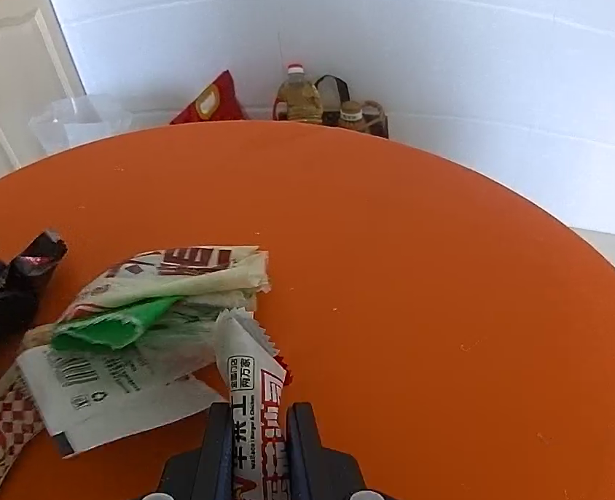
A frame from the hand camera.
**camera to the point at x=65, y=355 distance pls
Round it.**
The distance from the camera to the point at x=65, y=355 is 5 in.

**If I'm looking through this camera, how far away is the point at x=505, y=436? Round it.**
Relative to the camera, the point at x=505, y=436 sits at a depth of 5 in.

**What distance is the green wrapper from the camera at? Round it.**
The green wrapper appears at a camera distance of 5 in.

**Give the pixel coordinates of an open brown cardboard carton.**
This image doesn't seem to have an open brown cardboard carton in it.

